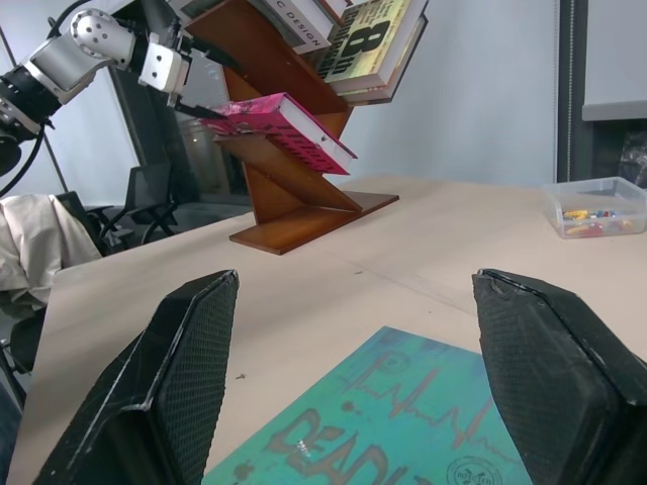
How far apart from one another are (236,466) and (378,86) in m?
0.521

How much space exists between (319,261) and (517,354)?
46.6 centimetres

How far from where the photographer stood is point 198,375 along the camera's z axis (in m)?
0.073

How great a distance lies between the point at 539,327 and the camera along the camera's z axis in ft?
0.231

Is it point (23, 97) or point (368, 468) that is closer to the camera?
point (368, 468)

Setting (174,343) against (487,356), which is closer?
(174,343)

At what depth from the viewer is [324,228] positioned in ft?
2.142

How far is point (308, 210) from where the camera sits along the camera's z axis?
0.772 m

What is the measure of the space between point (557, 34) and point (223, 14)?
25.45 inches

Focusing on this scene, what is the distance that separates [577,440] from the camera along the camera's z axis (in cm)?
6.1

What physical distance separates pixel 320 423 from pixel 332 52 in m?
0.586

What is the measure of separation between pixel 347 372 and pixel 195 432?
0.226 meters

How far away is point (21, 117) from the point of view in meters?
0.441

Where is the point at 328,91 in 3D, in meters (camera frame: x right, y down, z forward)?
(0.015, -0.242, 0.635)

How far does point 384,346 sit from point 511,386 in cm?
22.9

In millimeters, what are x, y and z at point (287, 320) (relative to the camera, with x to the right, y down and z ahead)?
(-32, 81, 408)

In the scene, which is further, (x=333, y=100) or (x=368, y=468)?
(x=333, y=100)

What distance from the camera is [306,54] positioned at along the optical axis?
655mm

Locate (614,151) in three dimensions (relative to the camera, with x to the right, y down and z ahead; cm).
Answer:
(61.3, -18.9, 81.3)

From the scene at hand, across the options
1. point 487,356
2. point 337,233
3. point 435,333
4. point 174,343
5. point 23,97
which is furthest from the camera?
point 337,233

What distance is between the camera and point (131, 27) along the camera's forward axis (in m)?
0.471

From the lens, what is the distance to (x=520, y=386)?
0.249 ft

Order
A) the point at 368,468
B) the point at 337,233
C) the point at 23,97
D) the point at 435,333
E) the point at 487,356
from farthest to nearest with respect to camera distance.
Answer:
1. the point at 337,233
2. the point at 23,97
3. the point at 435,333
4. the point at 368,468
5. the point at 487,356
